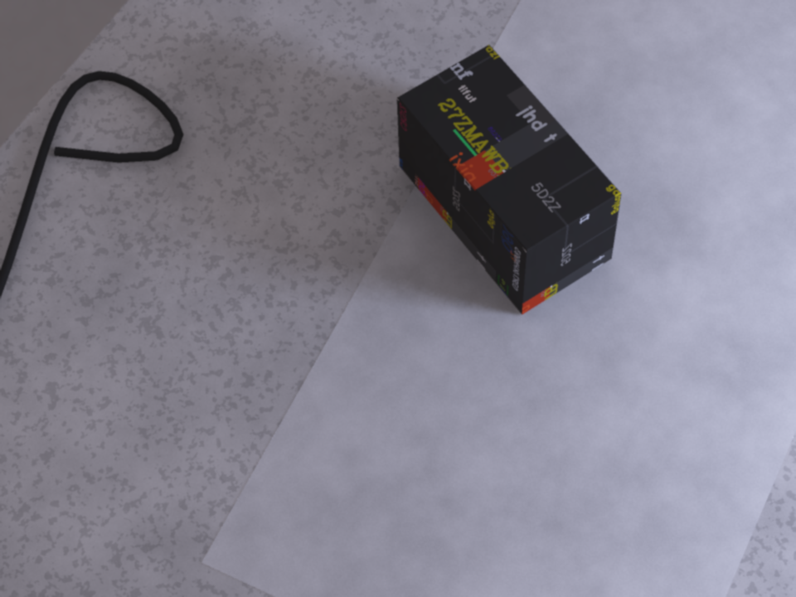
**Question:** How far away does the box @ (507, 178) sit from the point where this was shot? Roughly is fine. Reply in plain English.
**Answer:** 42 inches from the camera.

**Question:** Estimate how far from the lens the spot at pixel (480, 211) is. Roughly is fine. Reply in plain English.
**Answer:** 42 inches, roughly.

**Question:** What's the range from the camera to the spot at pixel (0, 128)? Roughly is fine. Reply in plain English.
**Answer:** That's 91 inches.

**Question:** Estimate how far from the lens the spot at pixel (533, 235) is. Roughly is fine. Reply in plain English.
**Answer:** It's about 41 inches away.

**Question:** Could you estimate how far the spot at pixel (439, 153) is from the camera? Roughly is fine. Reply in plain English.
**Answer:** 43 inches or so.

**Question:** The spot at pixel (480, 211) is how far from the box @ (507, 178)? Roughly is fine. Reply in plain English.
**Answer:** roughly 1 inch

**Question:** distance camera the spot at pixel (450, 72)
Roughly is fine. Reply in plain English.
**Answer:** Approximately 43 inches.

